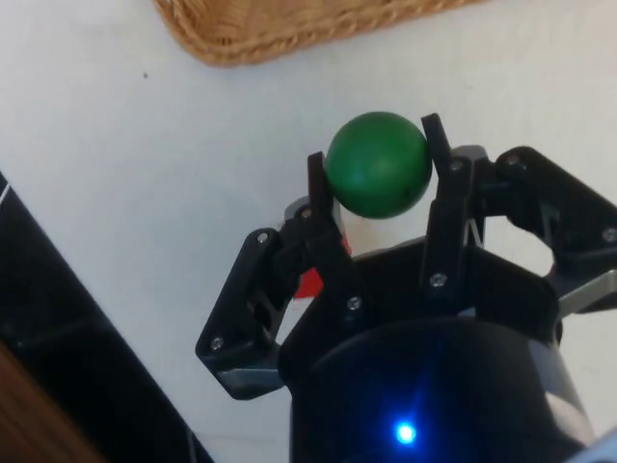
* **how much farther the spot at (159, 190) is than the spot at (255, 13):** 13.8 cm
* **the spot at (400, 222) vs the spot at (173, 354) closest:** the spot at (400, 222)
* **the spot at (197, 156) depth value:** 47.3 cm
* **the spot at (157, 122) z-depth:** 45.7 cm
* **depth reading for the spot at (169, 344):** 62.6 cm
